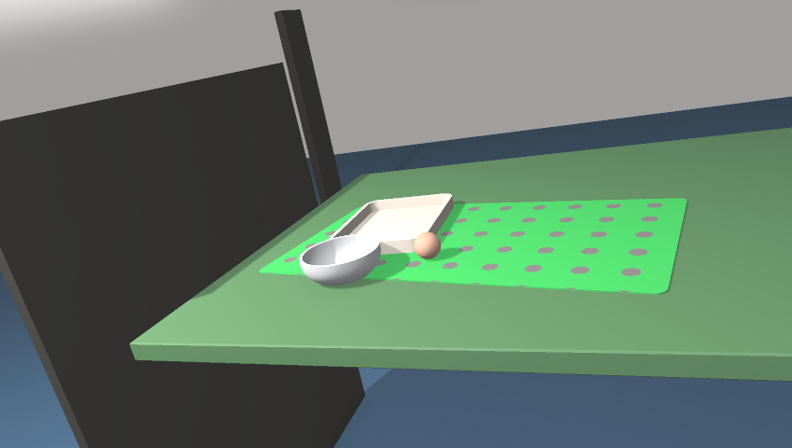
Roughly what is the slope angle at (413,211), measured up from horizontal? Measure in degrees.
1 degree
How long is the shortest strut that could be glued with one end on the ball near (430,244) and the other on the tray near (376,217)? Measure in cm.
1.8 cm
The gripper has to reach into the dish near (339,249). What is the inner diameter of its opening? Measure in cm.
11.1 cm
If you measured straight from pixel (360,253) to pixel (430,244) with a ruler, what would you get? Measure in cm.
12.4 cm
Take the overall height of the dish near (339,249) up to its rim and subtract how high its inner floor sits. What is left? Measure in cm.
3.5 cm
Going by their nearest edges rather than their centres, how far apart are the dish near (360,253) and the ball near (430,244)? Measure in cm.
4.8 cm
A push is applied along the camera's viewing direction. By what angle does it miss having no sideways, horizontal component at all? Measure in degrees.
72 degrees
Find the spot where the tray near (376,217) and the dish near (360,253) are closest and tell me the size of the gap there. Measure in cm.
0.7 cm
